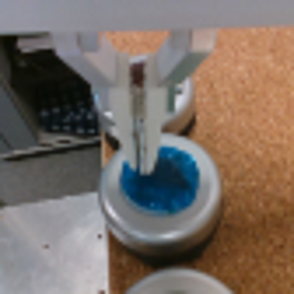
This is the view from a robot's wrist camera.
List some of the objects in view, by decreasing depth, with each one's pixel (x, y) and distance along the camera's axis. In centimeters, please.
1. round silver metal container: [176, 120], 23.5 cm
2. round silver metal container: [138, 229], 18.3 cm

